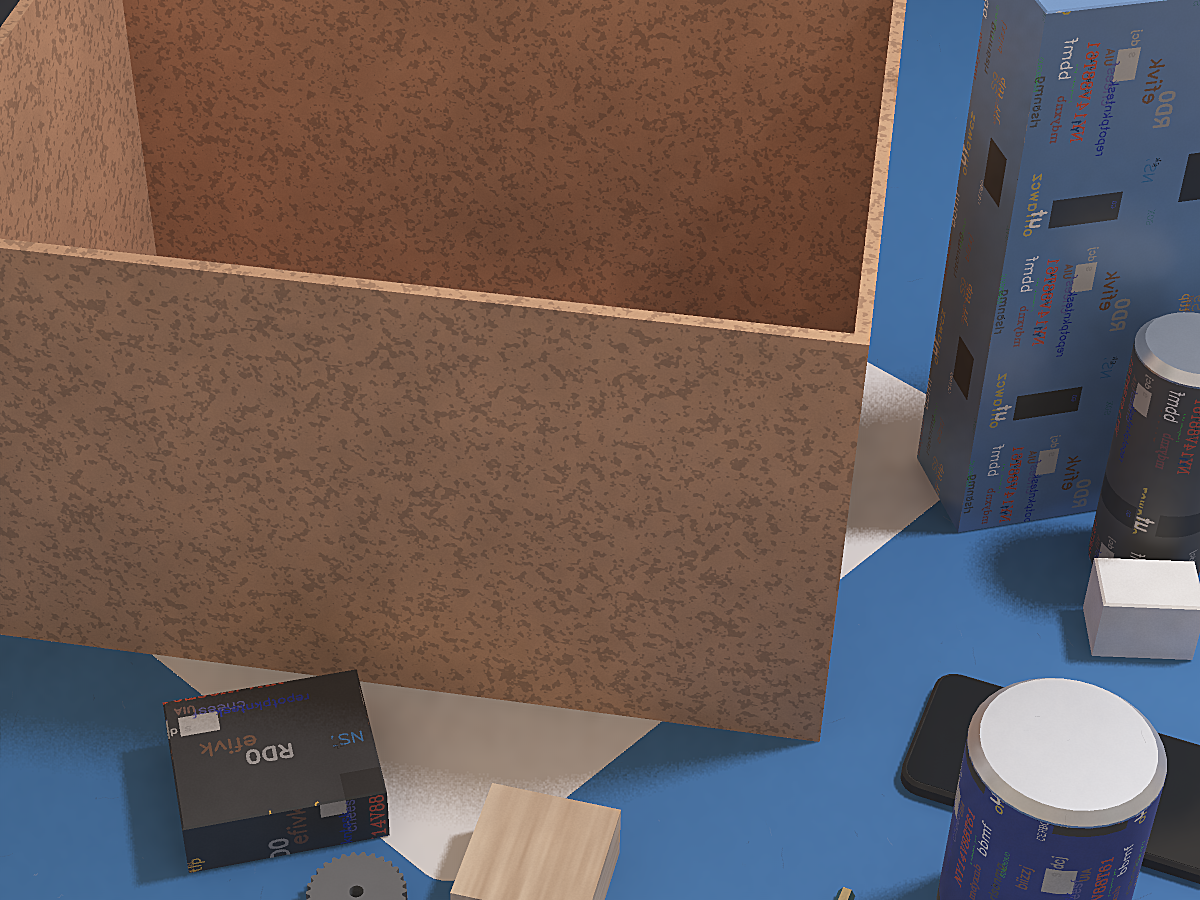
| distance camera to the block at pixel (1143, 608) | 994 millimeters |
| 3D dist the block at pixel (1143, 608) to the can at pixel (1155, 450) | 71 millimeters |
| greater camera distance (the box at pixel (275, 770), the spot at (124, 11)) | The spot at (124, 11) |
